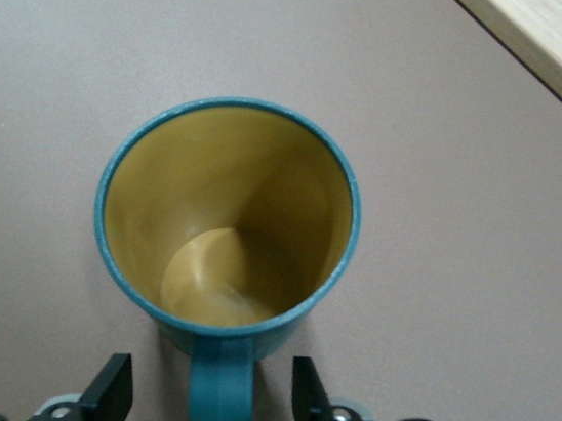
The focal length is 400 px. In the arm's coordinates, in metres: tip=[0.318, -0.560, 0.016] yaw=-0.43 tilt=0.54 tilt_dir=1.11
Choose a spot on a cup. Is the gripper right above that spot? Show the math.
Cup: at (228, 216)
Going straight down, the gripper lands at: (212, 386)
Offset right in the image ≈ 0.007 m
Offset up in the image ≈ 0.085 m
Image right, in the arm's axes = (cos(yaw), sin(yaw)) = (cos(-0.43), sin(-0.43)) = (0.909, -0.417)
Image up, in the arm's axes = (-sin(yaw), cos(yaw)) = (0.417, 0.909)
Move = offset right * image right + offset up * image up = 0.007 * (0.909, -0.417) + 0.085 * (0.417, 0.909) = (0.042, 0.074) m
New position = tip + move = (0.318, -0.560) + (0.042, 0.074) = (0.360, -0.486) m
Length of the move = sqrt(0.042^2 + 0.074^2) = 0.085 m
Lined up (within 0.02 m)? 0.085 >= 0.02, so no
